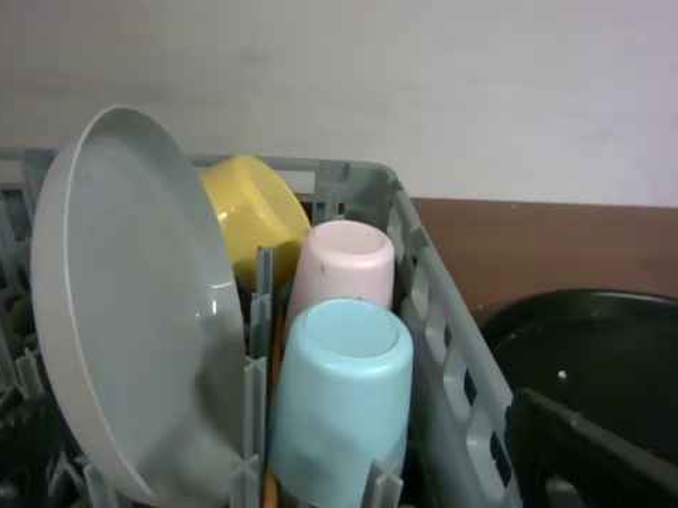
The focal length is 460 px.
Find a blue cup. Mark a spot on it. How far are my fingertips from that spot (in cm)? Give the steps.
Where the fingertips would meet: at (281, 417), depth ≈ 9.5 cm
Blue cup: at (343, 394), depth ≈ 19.6 cm
Ahead = object depth - fingertip depth = 19.6 - 9.5 = 10.1 cm
Right of the fingertips ≈ 2.6 cm
Down from the fingertips ≈ 2.6 cm
Straight-line distance = √(ahead² + right² + down²) = √(10.1² + 2.6² + 2.6²) = 10.7 cm
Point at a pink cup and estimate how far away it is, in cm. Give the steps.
Position in the image: (346, 261)
Edge pixels: (295, 275), (393, 275)
Apparent size = 393 - 295 = 98 px
Physical size ≈ 6.0 cm
Depth = focal length × physical size / apparent size = 460 × 6.0 / 98 = 28.2 cm
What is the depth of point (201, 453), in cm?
23.8
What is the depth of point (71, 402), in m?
0.133
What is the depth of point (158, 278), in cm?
25.2
